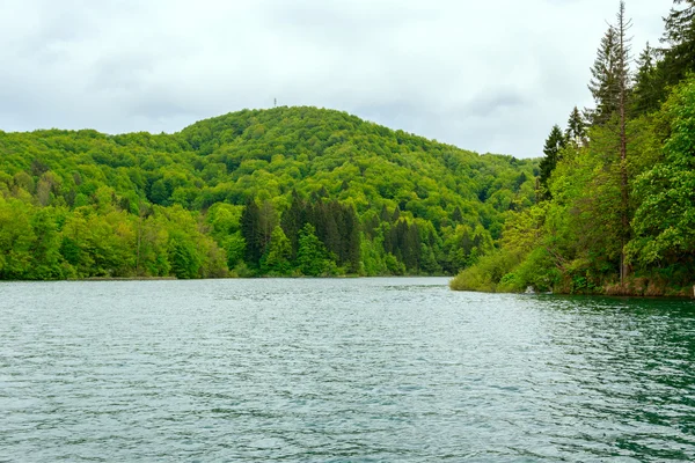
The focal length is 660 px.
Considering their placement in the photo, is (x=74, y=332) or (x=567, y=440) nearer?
(x=567, y=440)

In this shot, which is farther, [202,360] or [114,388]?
[202,360]

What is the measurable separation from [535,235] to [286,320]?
38.7 m

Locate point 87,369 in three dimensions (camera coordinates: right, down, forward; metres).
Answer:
(-9.38, 5.00, 23.66)

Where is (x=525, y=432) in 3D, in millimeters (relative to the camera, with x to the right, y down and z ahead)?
(4211, 4759, 15523)

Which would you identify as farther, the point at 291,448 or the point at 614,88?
the point at 614,88

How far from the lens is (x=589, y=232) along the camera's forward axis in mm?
61188

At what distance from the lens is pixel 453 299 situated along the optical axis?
64.7 meters

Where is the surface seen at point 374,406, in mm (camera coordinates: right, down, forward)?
(754, 4860, 18156)

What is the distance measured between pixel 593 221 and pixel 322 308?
88.3 ft

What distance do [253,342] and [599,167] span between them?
42.7 metres

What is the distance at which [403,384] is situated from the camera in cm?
2098

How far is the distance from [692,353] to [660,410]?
32.5 ft

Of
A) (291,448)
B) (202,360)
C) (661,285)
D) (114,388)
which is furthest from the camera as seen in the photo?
(661,285)

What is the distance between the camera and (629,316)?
4006 cm

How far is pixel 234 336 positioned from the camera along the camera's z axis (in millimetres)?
34406

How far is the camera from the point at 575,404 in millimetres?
18172

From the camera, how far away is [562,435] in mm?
15227

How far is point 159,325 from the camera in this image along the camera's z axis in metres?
39.0

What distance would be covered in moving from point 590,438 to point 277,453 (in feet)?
23.3

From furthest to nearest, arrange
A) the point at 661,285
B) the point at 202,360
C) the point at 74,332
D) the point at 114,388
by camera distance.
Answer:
the point at 661,285 → the point at 74,332 → the point at 202,360 → the point at 114,388

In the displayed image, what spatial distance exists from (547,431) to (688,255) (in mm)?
47952

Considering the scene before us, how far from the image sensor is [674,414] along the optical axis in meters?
16.7
